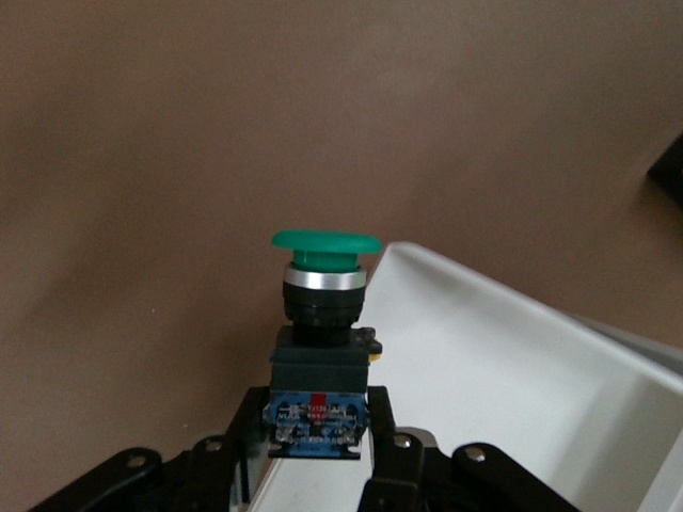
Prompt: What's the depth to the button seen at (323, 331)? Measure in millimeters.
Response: 131 millimeters

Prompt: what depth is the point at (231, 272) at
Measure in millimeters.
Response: 313 millimeters

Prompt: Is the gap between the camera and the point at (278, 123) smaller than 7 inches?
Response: No

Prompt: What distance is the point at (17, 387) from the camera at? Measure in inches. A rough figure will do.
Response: 12 inches

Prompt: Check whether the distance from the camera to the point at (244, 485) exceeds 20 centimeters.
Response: No

